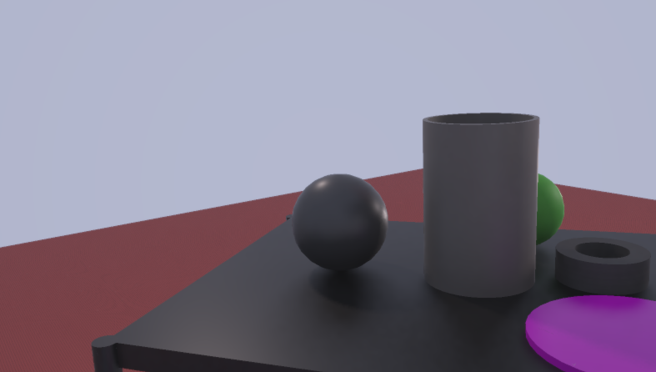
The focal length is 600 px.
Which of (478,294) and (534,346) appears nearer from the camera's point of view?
(534,346)

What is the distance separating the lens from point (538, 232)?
0.426 m

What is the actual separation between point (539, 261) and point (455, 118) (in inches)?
4.60

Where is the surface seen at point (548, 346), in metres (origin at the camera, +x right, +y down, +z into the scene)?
(0.106, 0.077, 0.290)

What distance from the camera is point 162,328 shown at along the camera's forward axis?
0.338 meters

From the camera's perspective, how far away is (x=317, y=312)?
35.0 centimetres

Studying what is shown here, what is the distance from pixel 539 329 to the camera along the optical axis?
0.307 metres

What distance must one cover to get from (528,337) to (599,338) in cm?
3.3

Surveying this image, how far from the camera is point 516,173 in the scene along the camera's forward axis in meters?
0.347

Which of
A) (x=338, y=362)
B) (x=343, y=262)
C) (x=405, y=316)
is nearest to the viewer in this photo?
(x=338, y=362)

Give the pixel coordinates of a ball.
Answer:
(339, 222)

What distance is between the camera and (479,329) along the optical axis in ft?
1.051

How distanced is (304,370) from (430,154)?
0.152 meters

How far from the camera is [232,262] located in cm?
44.4

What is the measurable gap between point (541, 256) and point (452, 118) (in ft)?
0.396

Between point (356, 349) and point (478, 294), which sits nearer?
point (356, 349)

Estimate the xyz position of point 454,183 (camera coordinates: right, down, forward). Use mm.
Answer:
(75, -1, 353)

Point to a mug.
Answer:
(480, 203)

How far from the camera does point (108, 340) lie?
0.325 m
